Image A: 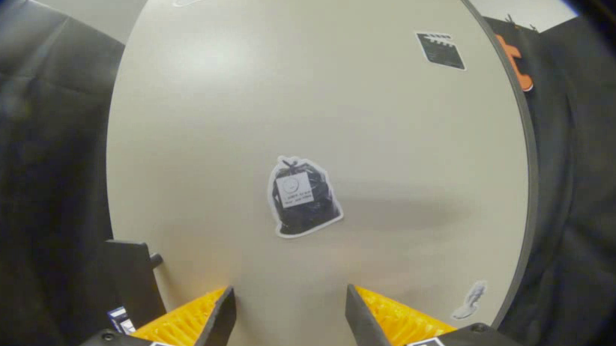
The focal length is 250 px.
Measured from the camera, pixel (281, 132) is 15 centimetres away.
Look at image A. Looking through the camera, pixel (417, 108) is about 16 centimetres away.
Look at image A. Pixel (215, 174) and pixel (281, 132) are 5 centimetres apart.
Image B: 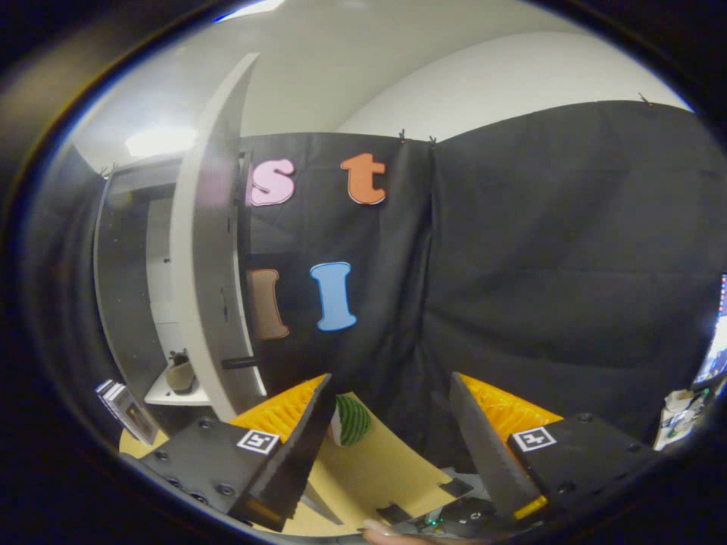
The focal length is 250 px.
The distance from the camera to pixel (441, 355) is 97 centimetres.
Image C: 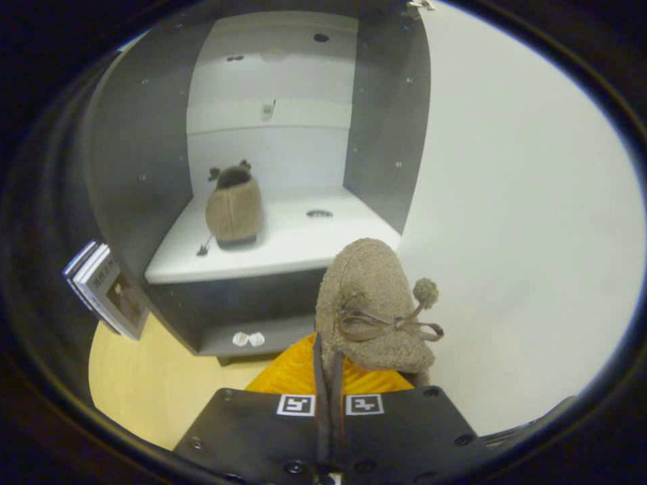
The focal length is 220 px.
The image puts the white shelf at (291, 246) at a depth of 26 centimetres.
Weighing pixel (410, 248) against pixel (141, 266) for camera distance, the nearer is pixel (141, 266).
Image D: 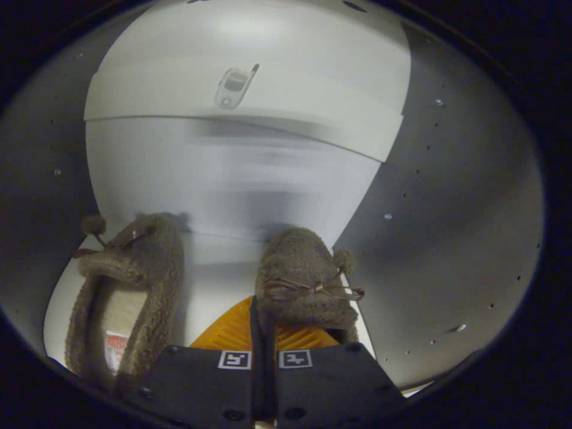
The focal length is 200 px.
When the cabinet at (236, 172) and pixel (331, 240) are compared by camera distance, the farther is pixel (331, 240).
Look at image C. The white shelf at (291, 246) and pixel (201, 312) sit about 25 centimetres from each other.
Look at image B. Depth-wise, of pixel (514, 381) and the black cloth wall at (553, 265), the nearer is the black cloth wall at (553, 265).
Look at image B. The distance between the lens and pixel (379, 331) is 101 centimetres.
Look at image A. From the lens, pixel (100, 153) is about 55 centimetres away.
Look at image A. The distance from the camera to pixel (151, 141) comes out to 15 centimetres.
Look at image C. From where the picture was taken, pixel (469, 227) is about 18 centimetres away.
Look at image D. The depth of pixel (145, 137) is 13 centimetres.
